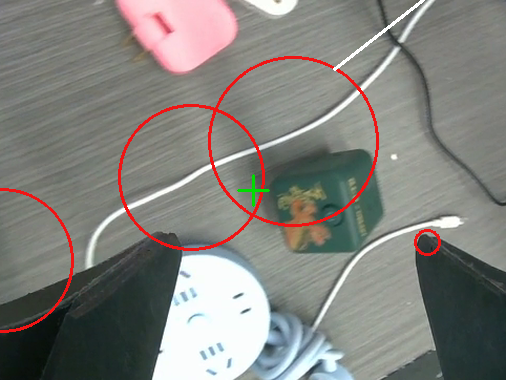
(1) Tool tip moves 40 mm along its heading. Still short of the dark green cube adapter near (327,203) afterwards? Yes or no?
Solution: Yes.
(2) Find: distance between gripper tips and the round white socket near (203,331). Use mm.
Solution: 172
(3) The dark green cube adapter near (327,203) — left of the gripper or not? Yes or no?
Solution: No.
